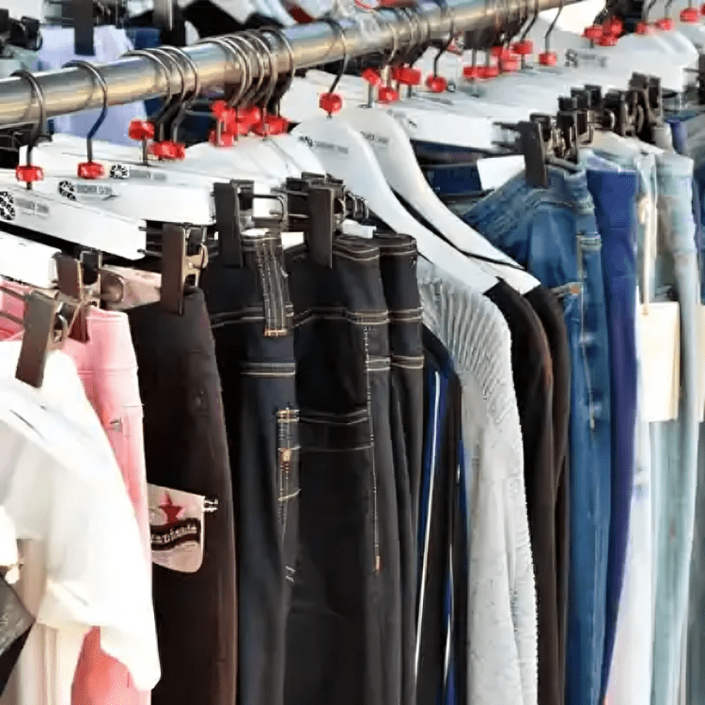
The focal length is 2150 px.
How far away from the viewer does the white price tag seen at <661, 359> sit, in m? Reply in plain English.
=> The distance from the camera to the white price tag seen at <661, 359> comes out to 2.14 m.
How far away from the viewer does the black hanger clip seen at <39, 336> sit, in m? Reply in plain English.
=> The distance from the camera to the black hanger clip seen at <39, 336> comes out to 1.49 m.
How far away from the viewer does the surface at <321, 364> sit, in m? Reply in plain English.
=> The distance from the camera to the surface at <321, 364> comes out to 1.75 m.
